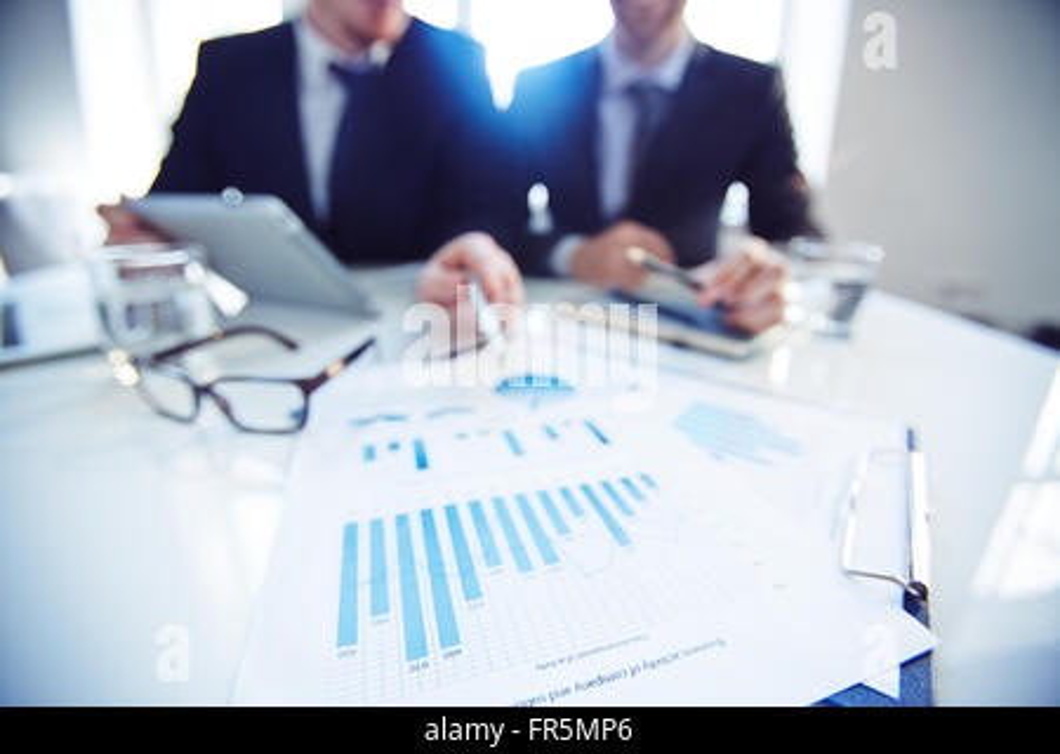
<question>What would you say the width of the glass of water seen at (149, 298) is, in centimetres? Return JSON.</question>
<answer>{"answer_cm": 8.1}</answer>
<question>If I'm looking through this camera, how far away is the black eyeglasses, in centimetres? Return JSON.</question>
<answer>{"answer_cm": 39.2}</answer>
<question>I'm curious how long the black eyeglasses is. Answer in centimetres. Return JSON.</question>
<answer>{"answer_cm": 14.1}</answer>
